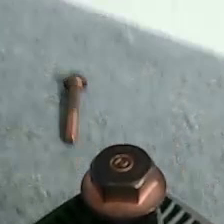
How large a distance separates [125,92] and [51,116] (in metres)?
0.092

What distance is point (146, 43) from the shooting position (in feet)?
1.653

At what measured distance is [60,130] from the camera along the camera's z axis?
0.349 metres

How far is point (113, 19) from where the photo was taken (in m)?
0.508

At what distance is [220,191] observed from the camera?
1.244ft

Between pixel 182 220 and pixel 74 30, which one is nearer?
pixel 182 220

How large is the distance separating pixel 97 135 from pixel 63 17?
16.0 centimetres

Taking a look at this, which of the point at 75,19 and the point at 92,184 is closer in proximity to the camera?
the point at 92,184

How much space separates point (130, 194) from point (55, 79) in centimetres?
29.0

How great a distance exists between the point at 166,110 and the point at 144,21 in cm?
14.0

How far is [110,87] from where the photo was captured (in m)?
0.417

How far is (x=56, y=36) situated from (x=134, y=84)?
0.286 feet

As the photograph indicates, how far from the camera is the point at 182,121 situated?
42.8cm

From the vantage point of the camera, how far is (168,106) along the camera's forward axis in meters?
0.437

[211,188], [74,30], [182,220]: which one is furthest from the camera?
[74,30]

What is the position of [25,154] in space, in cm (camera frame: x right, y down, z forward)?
(-6.0, 3.0, 31.6)

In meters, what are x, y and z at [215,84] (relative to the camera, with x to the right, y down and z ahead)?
(0.118, -0.031, 0.509)

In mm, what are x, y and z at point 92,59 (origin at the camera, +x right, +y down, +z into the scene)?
(-19, -50, 436)

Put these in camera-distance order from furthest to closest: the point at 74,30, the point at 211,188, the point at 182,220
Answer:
1. the point at 74,30
2. the point at 211,188
3. the point at 182,220

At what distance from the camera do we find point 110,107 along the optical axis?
15.58 inches

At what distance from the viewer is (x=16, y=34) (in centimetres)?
41.2

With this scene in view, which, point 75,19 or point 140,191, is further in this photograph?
point 75,19

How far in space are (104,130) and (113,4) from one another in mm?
190
